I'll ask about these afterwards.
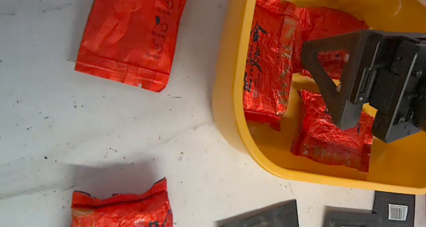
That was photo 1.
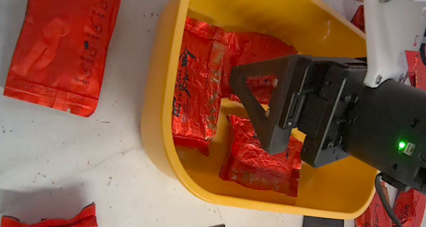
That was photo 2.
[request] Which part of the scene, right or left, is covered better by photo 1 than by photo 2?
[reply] Left
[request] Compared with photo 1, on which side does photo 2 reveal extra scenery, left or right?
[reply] Right
